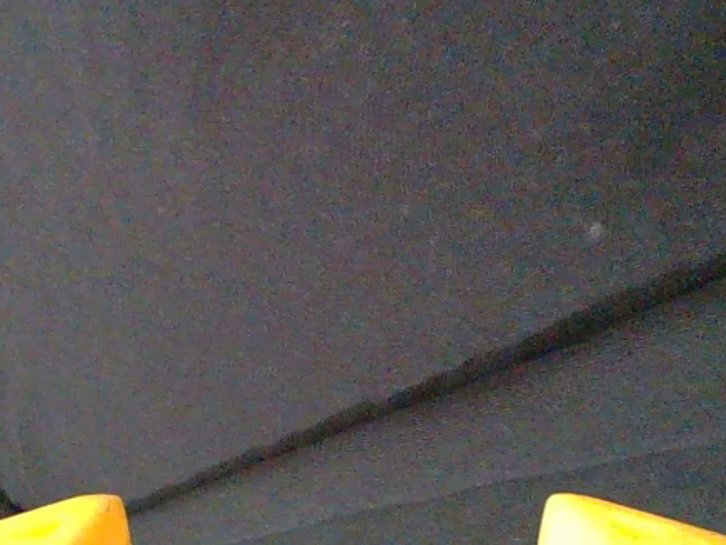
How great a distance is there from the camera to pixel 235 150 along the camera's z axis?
18.2 cm

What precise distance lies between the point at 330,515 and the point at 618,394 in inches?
4.63

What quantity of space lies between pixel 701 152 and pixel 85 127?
17.8 cm

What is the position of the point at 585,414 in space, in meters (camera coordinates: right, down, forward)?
(0.054, 0.035, 0.161)

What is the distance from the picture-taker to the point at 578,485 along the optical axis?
6.72 inches

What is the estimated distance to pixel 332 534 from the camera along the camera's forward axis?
0.232m

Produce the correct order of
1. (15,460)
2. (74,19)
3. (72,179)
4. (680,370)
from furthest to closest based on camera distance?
1. (15,460)
2. (72,179)
3. (74,19)
4. (680,370)

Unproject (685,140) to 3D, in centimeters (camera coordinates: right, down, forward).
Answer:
(6.1, -2.5, 12.6)

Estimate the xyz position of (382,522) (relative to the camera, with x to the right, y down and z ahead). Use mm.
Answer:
(6, 83, 216)

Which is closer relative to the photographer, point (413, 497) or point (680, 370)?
point (680, 370)

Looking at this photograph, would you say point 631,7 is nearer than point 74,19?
Yes

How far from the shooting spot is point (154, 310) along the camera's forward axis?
232 millimetres

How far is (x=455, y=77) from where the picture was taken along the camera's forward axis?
143 millimetres

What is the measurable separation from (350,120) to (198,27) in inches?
1.98

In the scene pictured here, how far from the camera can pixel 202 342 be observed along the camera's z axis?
22.5cm

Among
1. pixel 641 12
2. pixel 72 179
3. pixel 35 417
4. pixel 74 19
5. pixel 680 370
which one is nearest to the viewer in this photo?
pixel 641 12

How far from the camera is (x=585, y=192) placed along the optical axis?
5.50 inches

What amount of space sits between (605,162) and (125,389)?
8.18 inches

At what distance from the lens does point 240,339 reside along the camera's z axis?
0.214 metres

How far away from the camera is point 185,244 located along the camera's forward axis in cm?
20.9

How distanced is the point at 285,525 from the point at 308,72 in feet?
0.554

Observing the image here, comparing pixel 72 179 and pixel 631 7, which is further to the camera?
pixel 72 179

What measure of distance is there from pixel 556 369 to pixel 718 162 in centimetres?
6.0
